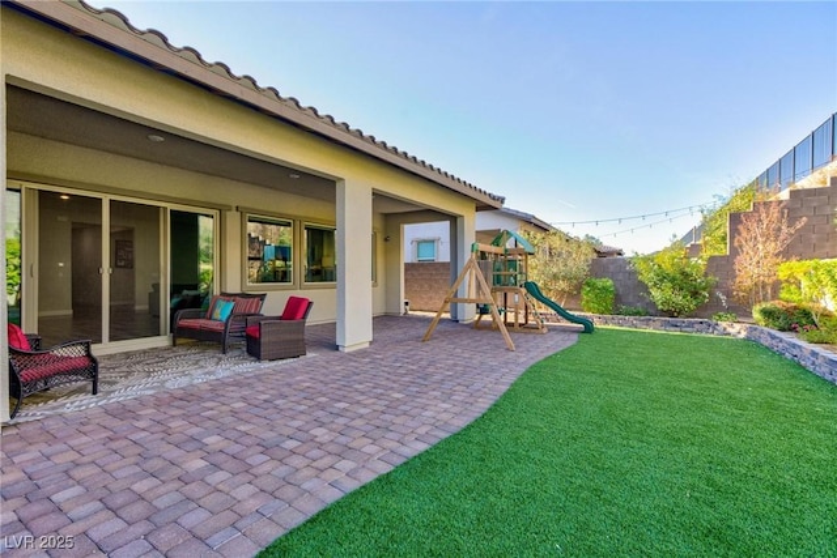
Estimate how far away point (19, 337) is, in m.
3.846
